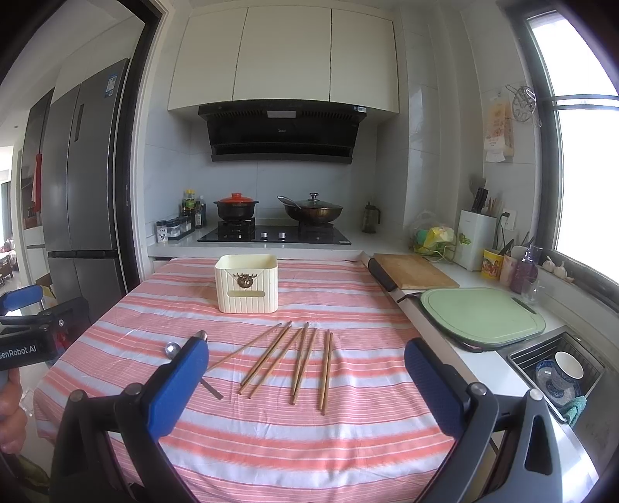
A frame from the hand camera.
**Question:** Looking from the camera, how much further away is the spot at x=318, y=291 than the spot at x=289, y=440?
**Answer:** 470 millimetres

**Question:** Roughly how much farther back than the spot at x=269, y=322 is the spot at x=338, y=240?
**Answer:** 620 millimetres

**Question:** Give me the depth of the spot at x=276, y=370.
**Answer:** 419 millimetres

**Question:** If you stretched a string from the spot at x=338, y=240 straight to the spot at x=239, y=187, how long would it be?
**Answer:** 767 millimetres

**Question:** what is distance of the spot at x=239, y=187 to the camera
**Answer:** 1464 millimetres

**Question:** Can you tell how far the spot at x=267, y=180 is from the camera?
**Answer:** 1464 millimetres

